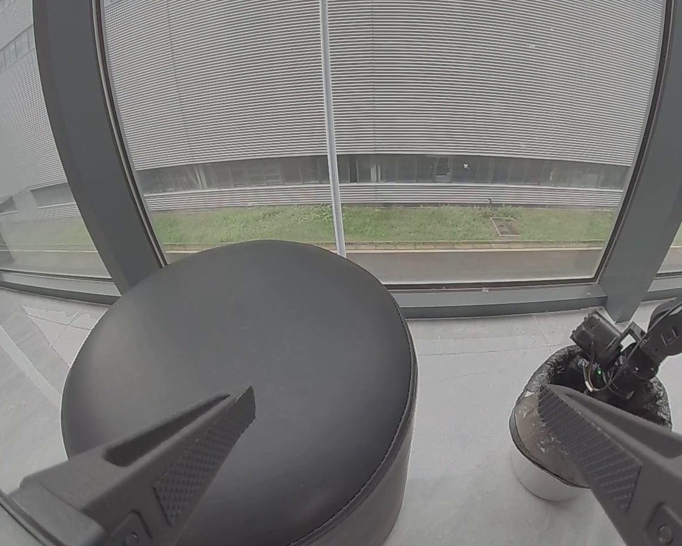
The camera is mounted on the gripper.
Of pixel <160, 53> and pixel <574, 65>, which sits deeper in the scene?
Pixel <160, 53>.
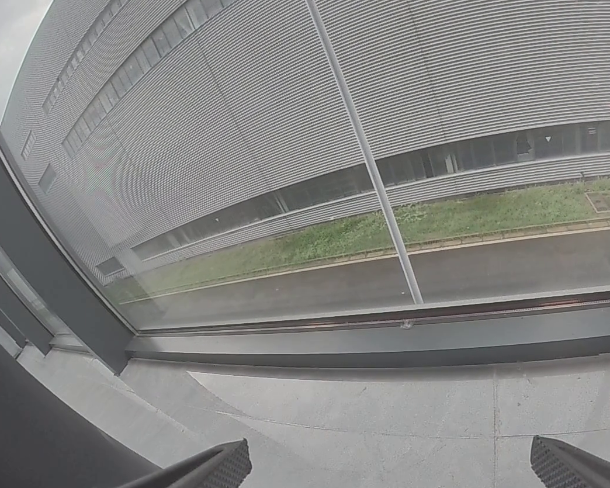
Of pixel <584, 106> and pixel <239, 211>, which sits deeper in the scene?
Pixel <239, 211>.
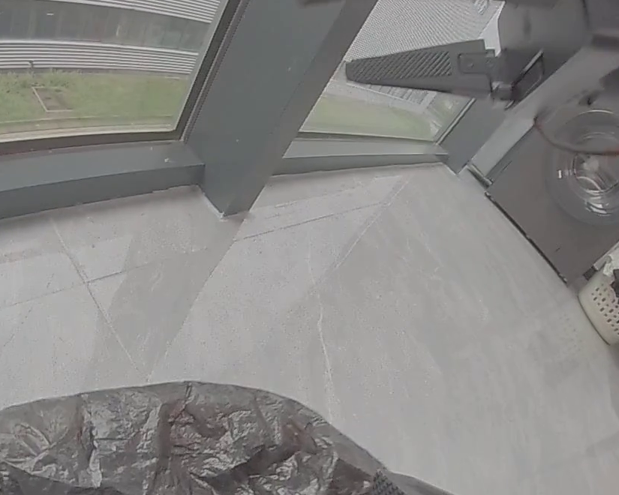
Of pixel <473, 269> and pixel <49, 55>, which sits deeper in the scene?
Pixel <473, 269>.
